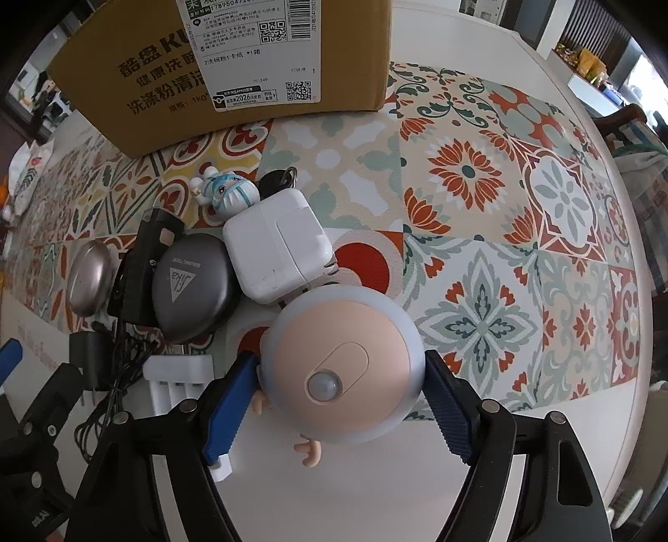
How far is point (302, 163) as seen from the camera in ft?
0.488

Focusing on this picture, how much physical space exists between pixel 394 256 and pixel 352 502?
14.1 cm

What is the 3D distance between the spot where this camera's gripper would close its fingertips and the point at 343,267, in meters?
0.047

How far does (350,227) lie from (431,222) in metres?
0.046

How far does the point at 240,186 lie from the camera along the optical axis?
0.394ft

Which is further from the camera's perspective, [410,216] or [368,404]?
[410,216]

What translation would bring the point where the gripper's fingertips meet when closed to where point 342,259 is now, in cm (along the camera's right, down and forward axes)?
(0.1, -5.1, 0.5)

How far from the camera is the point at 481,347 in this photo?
0.119 meters

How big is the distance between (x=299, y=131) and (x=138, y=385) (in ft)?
0.691

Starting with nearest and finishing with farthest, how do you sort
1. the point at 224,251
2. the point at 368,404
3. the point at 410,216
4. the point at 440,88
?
the point at 368,404 → the point at 224,251 → the point at 410,216 → the point at 440,88

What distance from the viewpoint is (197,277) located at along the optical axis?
0.110 meters

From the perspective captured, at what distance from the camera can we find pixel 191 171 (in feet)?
0.515

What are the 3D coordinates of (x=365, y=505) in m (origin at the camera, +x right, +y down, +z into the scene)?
(0.015, 0.123, 0.106)

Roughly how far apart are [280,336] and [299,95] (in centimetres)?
14.9

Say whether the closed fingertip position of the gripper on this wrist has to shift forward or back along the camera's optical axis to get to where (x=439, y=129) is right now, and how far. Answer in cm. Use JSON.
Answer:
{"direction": "forward", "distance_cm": 1.9}

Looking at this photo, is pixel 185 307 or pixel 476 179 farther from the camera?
pixel 476 179

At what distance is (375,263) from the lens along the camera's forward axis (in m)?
0.133

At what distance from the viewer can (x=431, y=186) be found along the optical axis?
0.139 m

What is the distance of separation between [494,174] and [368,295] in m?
0.127

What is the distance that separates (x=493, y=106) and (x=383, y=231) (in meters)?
0.172

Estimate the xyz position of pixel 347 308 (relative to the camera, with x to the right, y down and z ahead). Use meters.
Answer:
(0.004, 0.008, 0.099)

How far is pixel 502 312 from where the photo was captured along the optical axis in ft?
0.400

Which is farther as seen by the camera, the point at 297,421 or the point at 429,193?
the point at 429,193

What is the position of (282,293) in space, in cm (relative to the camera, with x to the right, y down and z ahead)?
(-2.5, 0.3, 11.2)

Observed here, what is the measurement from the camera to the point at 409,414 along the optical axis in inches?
4.57

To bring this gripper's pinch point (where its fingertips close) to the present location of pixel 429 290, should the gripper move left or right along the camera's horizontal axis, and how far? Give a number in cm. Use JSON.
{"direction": "right", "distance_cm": 4.6}

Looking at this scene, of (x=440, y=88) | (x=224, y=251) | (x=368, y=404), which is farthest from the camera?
(x=440, y=88)
